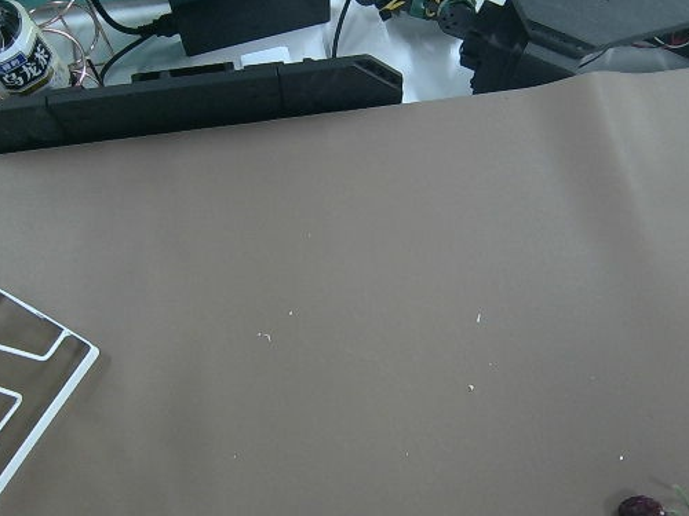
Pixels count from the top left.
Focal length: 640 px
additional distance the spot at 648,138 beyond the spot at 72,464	10 centimeters
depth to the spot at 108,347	49 centimeters
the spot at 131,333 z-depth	49 centimeters
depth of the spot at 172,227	53 centimeters
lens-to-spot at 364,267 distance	51 centimeters
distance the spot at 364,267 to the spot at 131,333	19 centimeters
